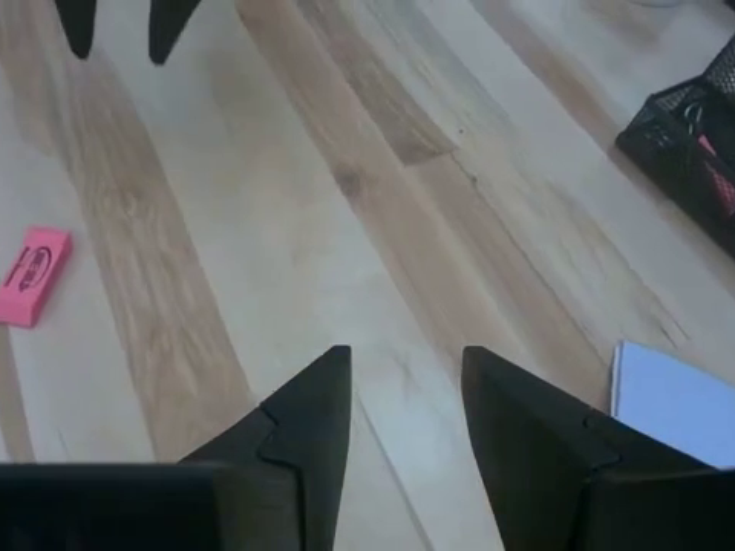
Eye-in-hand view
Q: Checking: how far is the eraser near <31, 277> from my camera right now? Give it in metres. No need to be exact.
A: Approximately 0.23 m
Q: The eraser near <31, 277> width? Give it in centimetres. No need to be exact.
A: Approximately 2 cm
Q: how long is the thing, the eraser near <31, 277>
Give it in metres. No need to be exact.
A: Approximately 0.05 m
